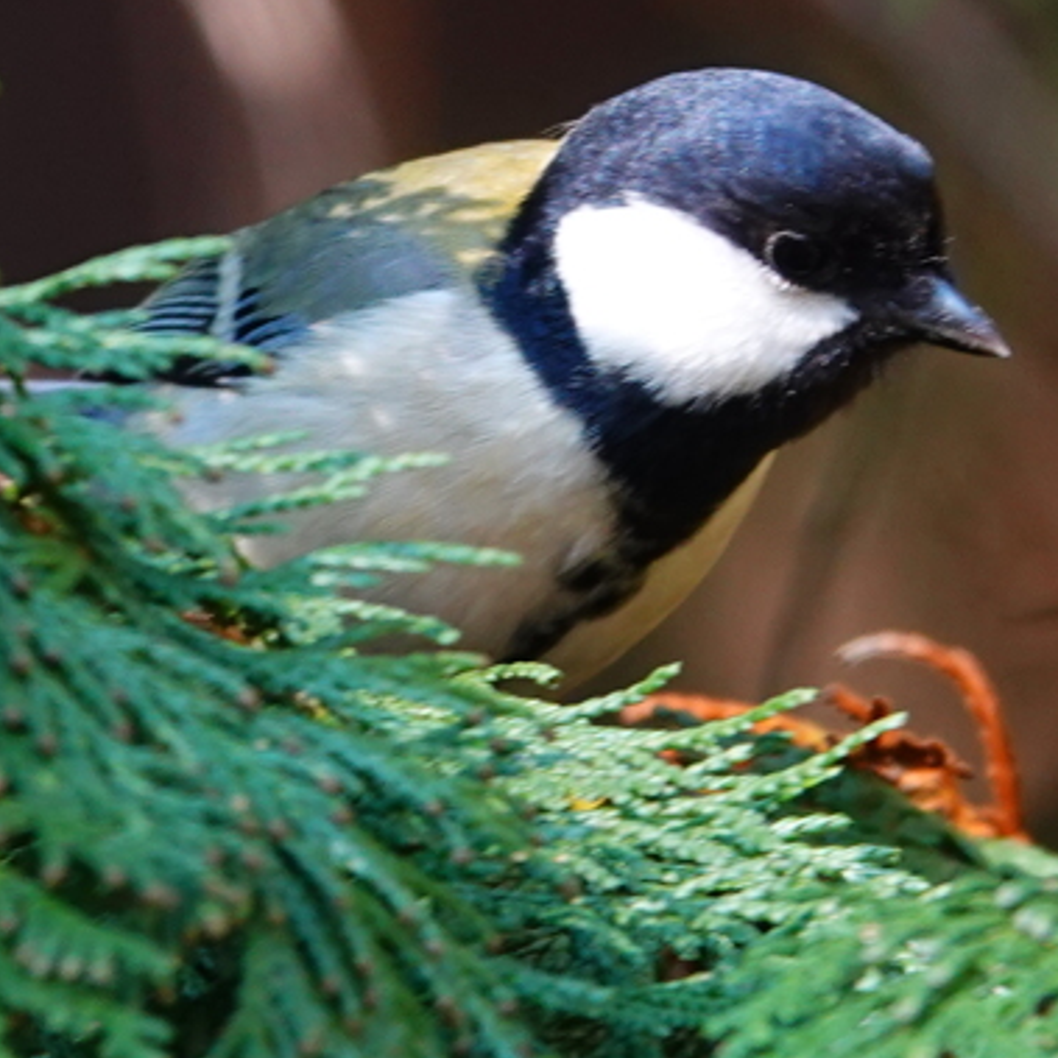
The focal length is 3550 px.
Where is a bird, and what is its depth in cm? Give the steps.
Pixel: (573, 341)
Edges: (194, 487), (942, 221)
Size in the image = √((942 − 194)² + (487 − 221)²) = 794 px
Real size ≈ 4.8 cm
Depth = focal length × real size ÷ size in the image = 3550 × 4.8 ÷ 794 = 21.5 cm
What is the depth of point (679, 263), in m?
0.216
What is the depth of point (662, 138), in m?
0.218
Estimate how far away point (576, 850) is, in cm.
15.2
